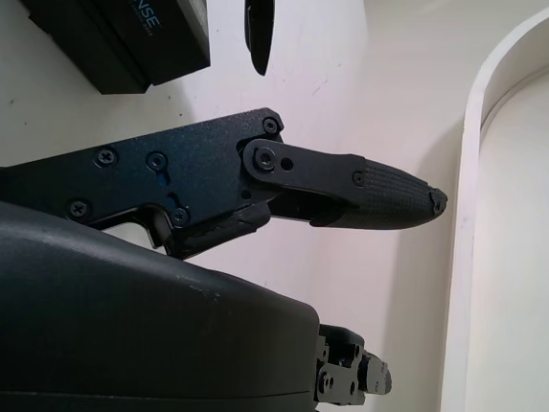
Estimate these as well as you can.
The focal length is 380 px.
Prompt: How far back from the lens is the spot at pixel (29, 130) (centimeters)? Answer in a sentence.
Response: The camera sees the spot at pixel (29, 130) at a depth of 21.6 centimeters.

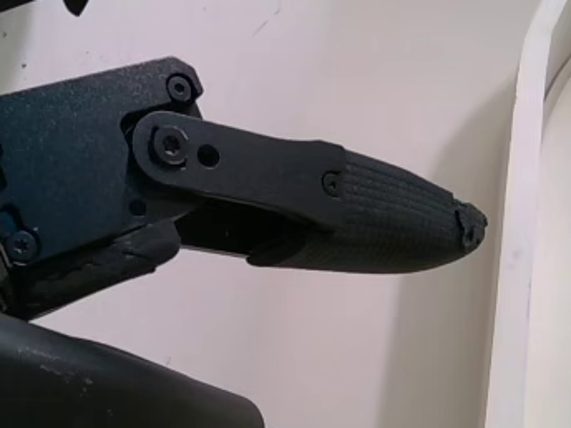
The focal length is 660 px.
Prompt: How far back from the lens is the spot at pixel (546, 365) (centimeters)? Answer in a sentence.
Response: The camera sees the spot at pixel (546, 365) at a depth of 58.1 centimeters.

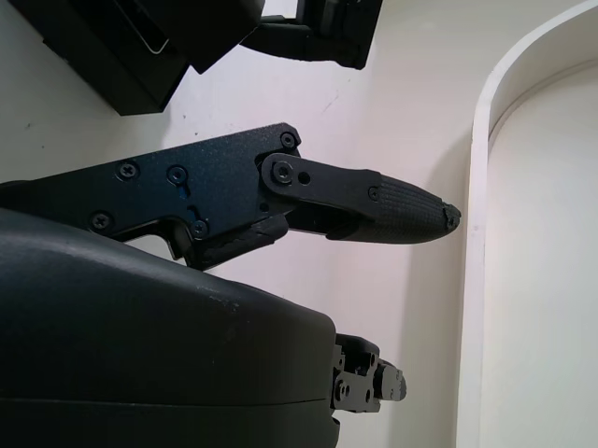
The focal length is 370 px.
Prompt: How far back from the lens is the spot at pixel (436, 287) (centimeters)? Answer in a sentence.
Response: The camera sees the spot at pixel (436, 287) at a depth of 59.3 centimeters.

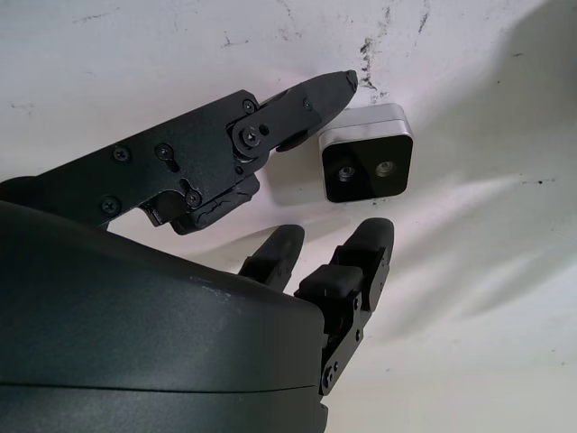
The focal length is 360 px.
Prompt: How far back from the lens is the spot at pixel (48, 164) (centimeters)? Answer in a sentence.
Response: The camera sees the spot at pixel (48, 164) at a depth of 17.5 centimeters.

